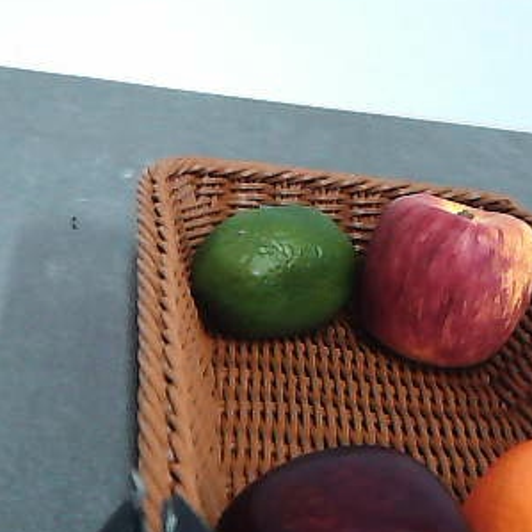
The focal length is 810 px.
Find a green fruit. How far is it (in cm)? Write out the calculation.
Location: (274, 267)
Edge pixels: (193, 271), (354, 271)
Apparent span = 354 − 193 = 161 px
True span ≈ 7.2 cm
Depth = focal length × true span ÷ apparent span = 810 × 7.2 ÷ 161 = 36.2 cm
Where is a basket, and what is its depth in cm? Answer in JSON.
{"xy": [232, 408], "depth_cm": 32.0}
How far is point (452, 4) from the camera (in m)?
0.675
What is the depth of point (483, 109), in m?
0.726
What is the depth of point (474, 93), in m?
0.718
